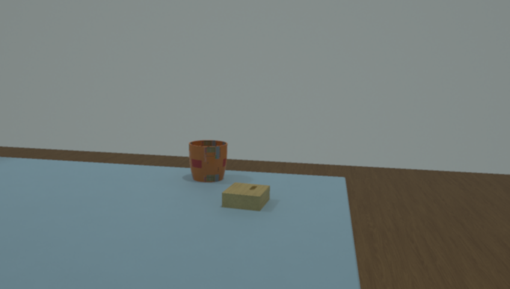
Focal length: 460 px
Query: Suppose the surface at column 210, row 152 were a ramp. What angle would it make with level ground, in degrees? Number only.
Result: 89
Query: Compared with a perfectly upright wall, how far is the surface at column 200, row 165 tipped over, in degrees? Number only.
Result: 6
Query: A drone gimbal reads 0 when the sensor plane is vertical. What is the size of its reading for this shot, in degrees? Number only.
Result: 10
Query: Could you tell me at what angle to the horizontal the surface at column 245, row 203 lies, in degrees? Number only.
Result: 90
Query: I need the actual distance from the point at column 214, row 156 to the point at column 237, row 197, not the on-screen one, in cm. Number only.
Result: 15.4
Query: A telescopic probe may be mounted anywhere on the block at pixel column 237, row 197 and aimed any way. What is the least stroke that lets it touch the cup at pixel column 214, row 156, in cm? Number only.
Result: 8.8
